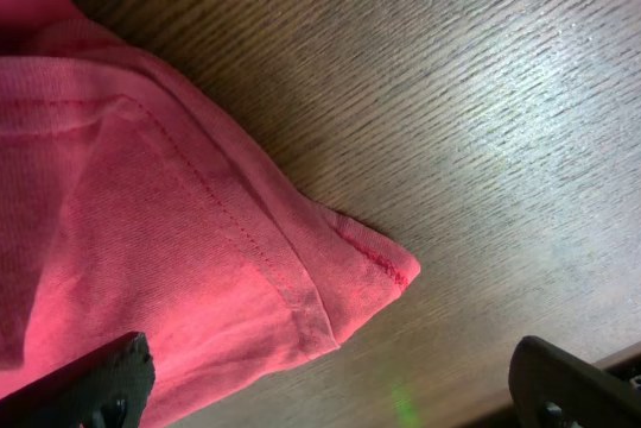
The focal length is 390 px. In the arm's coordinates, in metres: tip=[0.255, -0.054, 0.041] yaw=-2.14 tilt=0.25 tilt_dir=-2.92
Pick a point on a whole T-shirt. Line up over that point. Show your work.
Whole T-shirt: pixel (138, 227)
Where the gripper would land: (307, 239)
Gap right in the image ≈ -0.054 m
Gap up in the image ≈ 0.010 m
Image right, in the arm's axes = (cos(yaw), sin(yaw)) = (cos(-2.14), sin(-2.14)) = (-0.539, -0.842)
Image up, in the arm's axes = (-sin(yaw), cos(yaw)) = (0.842, -0.539)
Move = gap right * image right + gap up * image up = -0.054 * (-0.539, -0.842) + 0.010 * (0.842, -0.539) = (0.038, 0.040) m
New position = tip + move = (0.255, -0.054) + (0.038, 0.040) = (0.293, -0.014) m
Distance to move = sqrt(0.038^2 + 0.040^2) = 0.055 m
Already lined up (within 0.02 m)? 0.055 >= 0.02, so no
